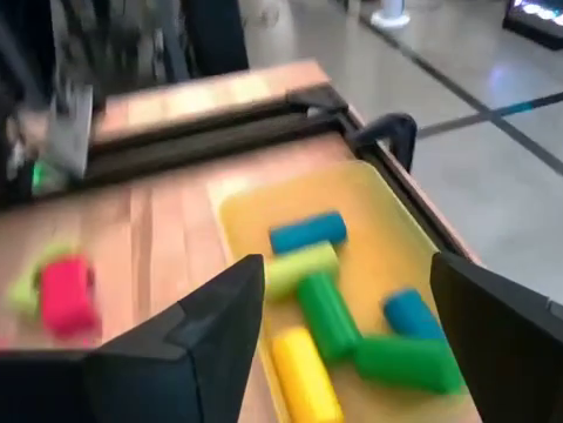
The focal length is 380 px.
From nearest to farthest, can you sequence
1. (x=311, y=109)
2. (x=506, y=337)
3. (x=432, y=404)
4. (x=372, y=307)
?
(x=506, y=337) < (x=432, y=404) < (x=372, y=307) < (x=311, y=109)

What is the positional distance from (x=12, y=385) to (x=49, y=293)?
11.56 inches

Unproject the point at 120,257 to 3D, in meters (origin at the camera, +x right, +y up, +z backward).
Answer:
(-0.143, -0.041, -0.349)

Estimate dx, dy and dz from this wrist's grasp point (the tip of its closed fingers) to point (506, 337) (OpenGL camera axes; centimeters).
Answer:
(2.5, -0.6, 3.8)

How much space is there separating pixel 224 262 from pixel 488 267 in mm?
1182

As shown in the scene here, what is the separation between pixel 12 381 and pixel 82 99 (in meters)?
0.549

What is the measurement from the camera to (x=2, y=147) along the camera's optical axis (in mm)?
378

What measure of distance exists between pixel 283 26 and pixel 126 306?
9.626 ft

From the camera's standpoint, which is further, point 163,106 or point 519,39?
point 519,39

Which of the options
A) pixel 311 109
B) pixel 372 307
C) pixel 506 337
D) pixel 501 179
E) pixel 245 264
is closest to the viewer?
pixel 506 337

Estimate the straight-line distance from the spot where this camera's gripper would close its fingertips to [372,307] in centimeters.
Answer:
18.5

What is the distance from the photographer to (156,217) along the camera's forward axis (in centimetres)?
38.0

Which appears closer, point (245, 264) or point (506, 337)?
point (506, 337)

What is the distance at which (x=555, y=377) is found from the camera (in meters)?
0.058

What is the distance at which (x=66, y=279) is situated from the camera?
0.299 meters

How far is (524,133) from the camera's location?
169.8cm

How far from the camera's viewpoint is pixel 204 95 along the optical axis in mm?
535

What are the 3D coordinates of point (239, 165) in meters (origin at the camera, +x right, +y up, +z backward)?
(-0.045, 0.051, -0.427)

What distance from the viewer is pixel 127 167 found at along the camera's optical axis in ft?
1.357

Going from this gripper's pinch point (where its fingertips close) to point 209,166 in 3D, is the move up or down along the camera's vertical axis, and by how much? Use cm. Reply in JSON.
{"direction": "up", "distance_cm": 6.8}

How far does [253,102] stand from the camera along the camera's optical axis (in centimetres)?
47.9

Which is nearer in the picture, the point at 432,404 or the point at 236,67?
the point at 432,404

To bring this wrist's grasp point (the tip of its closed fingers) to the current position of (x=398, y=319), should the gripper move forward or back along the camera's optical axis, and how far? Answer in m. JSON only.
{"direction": "forward", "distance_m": 0.136}

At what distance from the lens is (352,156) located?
16.34 inches

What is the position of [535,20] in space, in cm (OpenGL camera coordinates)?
(160.4, 120.5, -228.0)

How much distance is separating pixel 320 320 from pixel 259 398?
6.5 centimetres

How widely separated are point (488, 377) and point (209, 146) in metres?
0.385
